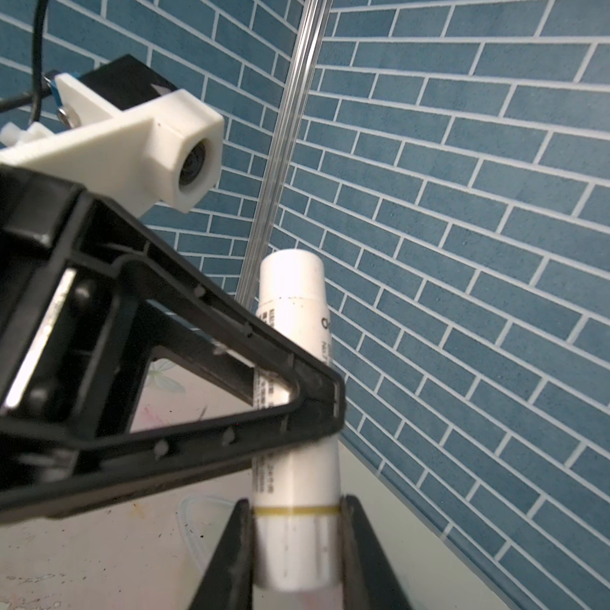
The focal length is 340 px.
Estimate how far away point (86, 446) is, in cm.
6.3
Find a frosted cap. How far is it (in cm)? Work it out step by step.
Location: (292, 270)
Endpoints: (259, 276), (323, 275)
Size in the image = √((323 − 259)² + (276 − 275)²) = 64 px
True size ≈ 2.2 cm
Depth = focal length × true size / size in the image = 340 × 2.2 / 64 = 11.7 cm
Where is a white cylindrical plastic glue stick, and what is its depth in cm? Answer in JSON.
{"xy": [296, 475], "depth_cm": 8.7}
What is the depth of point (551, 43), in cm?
40.2
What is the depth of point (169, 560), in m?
0.353
